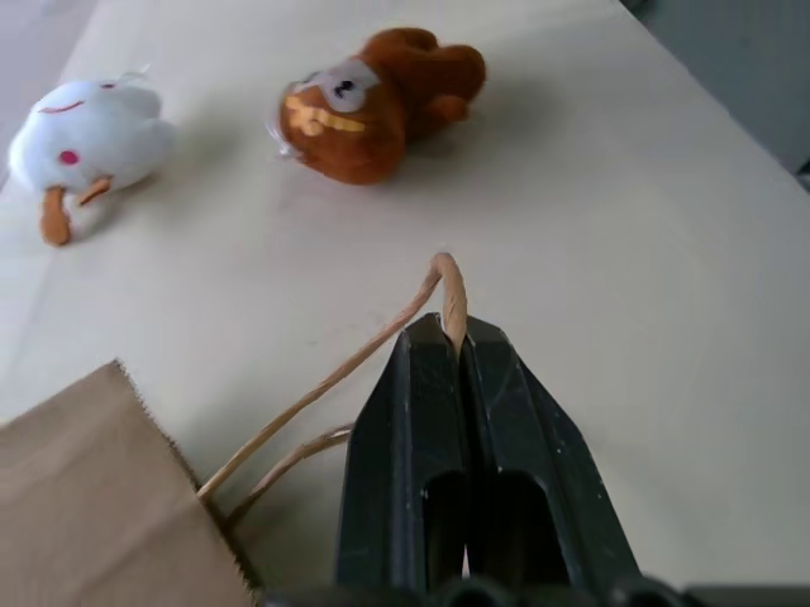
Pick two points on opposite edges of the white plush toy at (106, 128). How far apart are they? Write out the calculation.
Actual size ≈ 8.1 cm
Edge pixels: (31, 190), (152, 90)
Size in pixels = sqrt((152 - 31)^2 + (190 - 90)^2) = 157 px
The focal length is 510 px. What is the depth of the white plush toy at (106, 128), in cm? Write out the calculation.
Depth = focal length * actual size / size in pixels = 510 * 8.1 / 157 = 26.3 cm
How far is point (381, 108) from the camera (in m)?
0.21
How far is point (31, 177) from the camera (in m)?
0.25
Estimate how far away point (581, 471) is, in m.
0.06
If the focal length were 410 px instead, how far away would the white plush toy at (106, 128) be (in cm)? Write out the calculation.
Depth = focal length * actual size / size in pixels = 410 * 8.1 / 157 = 21.2 cm
